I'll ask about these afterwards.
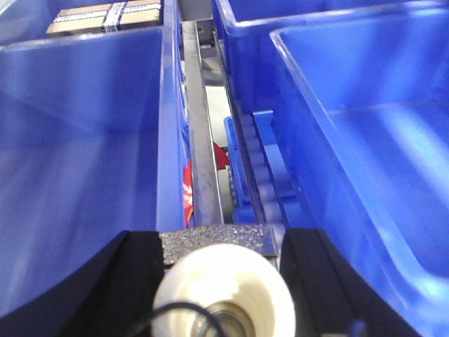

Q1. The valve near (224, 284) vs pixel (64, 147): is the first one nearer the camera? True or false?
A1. True

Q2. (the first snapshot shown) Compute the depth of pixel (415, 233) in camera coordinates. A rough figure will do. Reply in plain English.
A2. It's 42 centimetres away.

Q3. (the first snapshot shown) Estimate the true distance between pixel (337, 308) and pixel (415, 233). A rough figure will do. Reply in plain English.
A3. They're about 41 centimetres apart.

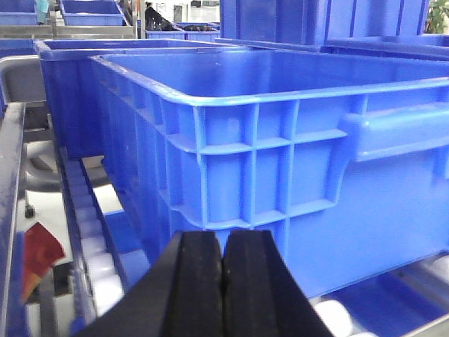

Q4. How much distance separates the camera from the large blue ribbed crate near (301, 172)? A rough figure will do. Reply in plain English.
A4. I'd estimate 24 centimetres.

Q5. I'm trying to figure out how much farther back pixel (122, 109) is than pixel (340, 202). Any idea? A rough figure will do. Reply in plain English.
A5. About 11 centimetres.

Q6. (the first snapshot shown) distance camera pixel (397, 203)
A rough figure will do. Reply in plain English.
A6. Estimated at 46 centimetres.

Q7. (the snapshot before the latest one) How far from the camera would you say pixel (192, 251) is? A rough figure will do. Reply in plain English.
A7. Approximately 10 centimetres.

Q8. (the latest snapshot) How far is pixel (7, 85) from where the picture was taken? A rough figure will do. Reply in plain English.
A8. Maybe 94 centimetres.

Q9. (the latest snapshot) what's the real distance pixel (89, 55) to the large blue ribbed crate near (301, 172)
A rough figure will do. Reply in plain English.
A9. 43 centimetres or so.

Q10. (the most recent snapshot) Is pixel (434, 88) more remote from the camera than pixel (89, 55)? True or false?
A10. False

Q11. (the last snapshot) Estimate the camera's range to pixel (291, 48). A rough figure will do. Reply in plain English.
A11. Close to 83 centimetres.

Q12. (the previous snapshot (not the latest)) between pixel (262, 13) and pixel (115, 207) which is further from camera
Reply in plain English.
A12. Pixel (262, 13) sits farther back.

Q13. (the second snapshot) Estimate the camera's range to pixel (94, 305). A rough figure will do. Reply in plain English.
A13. Estimated at 30 centimetres.

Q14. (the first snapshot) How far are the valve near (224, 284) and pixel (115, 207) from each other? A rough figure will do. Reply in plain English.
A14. That's roughly 40 centimetres.

